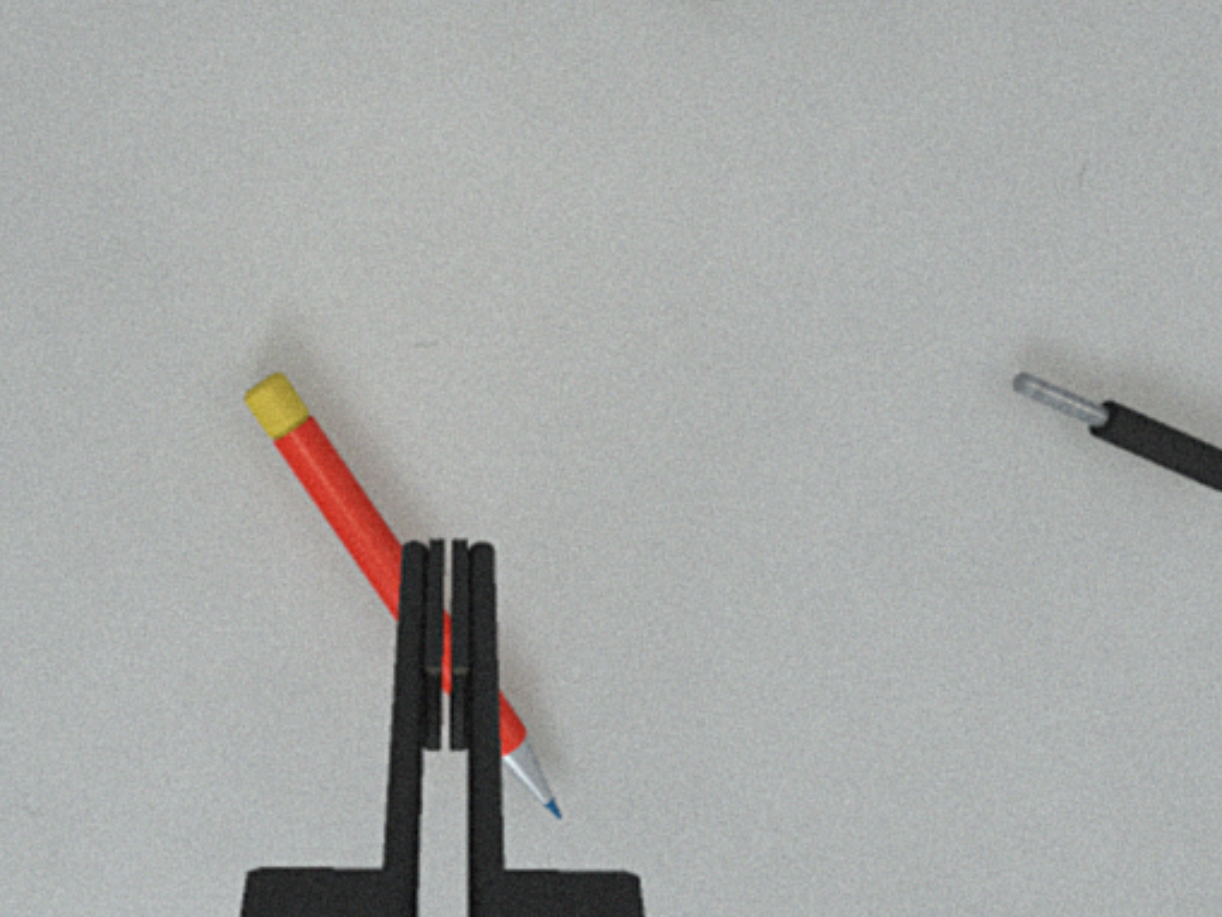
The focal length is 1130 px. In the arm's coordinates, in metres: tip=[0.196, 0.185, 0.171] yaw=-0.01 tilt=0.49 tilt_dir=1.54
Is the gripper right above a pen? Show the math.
Pen: pixel (368, 538)
Going straight down, the gripper lands at: (446, 434)
Gap right in the image: about -0.014 m
Gap up in the image: about -0.018 m
Image right, in the arm's axes = (cos(yaw), sin(yaw)) = (cos(-0.01), sin(-0.01)) = (1.000, -0.010)
Image up, in the arm's axes = (-sin(yaw), cos(yaw)) = (0.010, 1.000)
Move = gap right * image right + gap up * image up = -0.014 * (1.000, -0.010) + (-0.018) * (0.010, 1.000) = (-0.014, -0.018) m
New position = tip + move = (0.196, 0.185) + (-0.014, -0.018) = (0.182, 0.167) m
Length of the move = sqrt((-0.014)^2 + (-0.018)^2) = 0.023 m
Lined up (within 0.02 m)? 0.023 >= 0.02, so no
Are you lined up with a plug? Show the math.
Plug: pixel (1136, 433)
Going straight down, the gripper lands at: (446, 434)
Gap right in the image: about 0.126 m
Gap up in the image: about 0.003 m
Image right, in the arm's axes = (cos(yaw), sin(yaw)) = (cos(-0.01), sin(-0.01)) = (1.000, -0.010)
Image up, in the arm's axes = (-sin(yaw), cos(yaw)) = (0.010, 1.000)
Move = gap right * image right + gap up * image up = 0.126 * (1.000, -0.010) + 0.003 * (0.010, 1.000) = (0.126, 0.002) m
New position = tip + move = (0.196, 0.185) + (0.126, 0.002) = (0.322, 0.187) m
Length of the move = sqrt(0.126^2 + 0.002^2) = 0.126 m
Lined up (within 0.02 m)? 0.126 >= 0.02, so no
